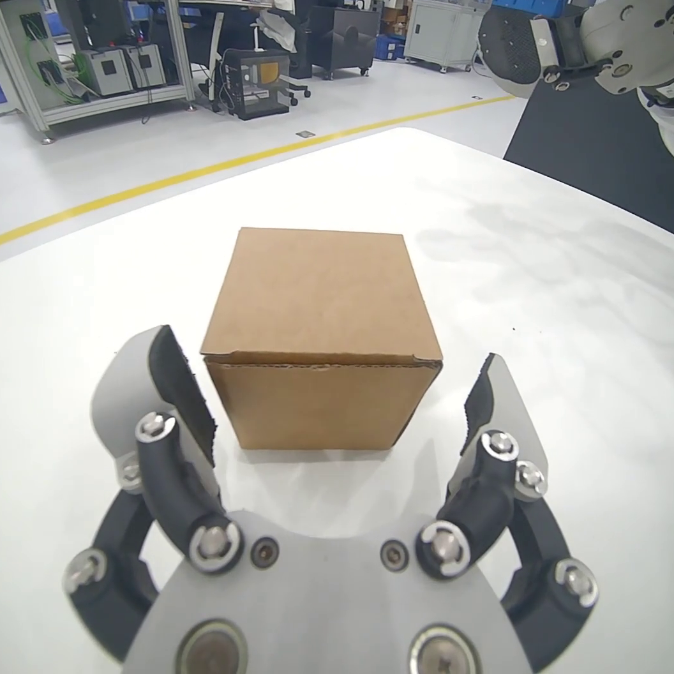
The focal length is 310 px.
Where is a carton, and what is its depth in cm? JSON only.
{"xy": [320, 345], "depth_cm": 10.0}
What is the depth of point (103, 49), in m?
1.943
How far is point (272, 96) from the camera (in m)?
2.498
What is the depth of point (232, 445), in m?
0.160
